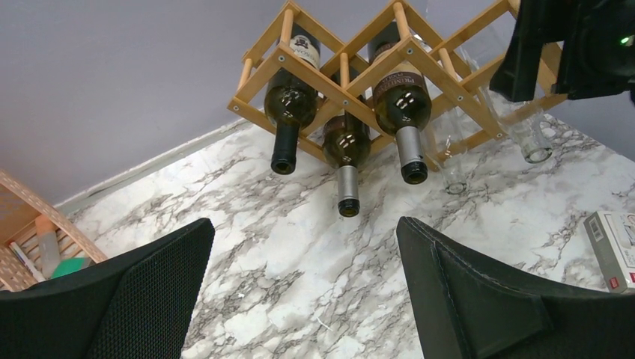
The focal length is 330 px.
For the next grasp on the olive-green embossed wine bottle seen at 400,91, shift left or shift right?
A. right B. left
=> A.
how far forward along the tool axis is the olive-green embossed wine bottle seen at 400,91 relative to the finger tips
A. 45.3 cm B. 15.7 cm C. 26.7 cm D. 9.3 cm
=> C.
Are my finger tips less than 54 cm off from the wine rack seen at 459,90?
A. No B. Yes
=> B.
